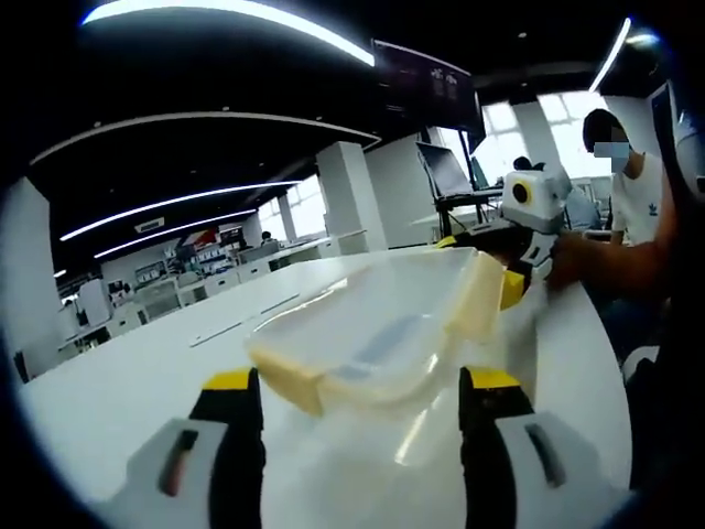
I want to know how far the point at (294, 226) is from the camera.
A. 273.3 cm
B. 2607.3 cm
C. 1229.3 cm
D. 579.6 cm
D

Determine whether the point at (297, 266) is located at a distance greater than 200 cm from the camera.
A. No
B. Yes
A

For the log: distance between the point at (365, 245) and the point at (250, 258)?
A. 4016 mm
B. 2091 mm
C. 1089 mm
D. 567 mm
B

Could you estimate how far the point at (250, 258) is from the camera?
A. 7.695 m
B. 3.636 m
B

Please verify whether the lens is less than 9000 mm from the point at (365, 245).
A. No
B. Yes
B

